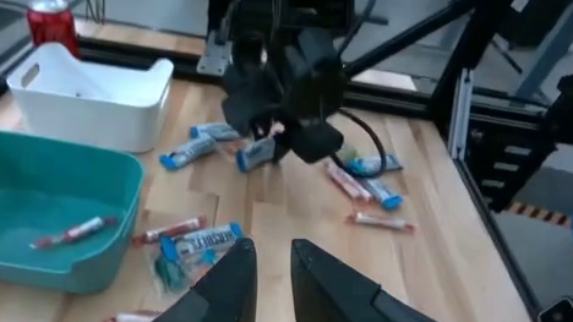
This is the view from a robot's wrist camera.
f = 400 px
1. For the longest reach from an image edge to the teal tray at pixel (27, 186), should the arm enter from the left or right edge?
Right
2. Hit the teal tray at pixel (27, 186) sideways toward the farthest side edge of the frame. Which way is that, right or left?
Right
